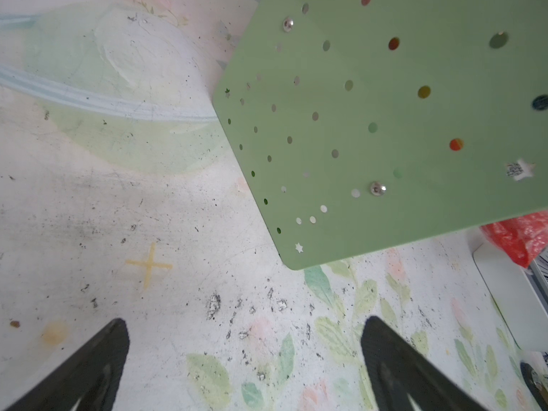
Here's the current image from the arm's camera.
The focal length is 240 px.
Is the surface at x=145, y=63 at a shallower depth than the surface at x=410, y=266? Reply YES or NO. Answer: YES
Tell which is farther away: the surface at x=180, y=31 or the surface at x=474, y=340. Answer: surface at x=474, y=340
Let me know the depth of the surface at x=423, y=350. Report lengths in meters. Answer: 0.340
So how far away from us is the surface at x=532, y=30 in this picture (meters)? Answer: 0.105
How far does the camera sit from the surface at x=387, y=380 (meters)? Answer: 0.091
Taking depth into account, what's the distance between the surface at x=145, y=63 and the surface at x=474, y=340 (meters)? Answer: 0.593
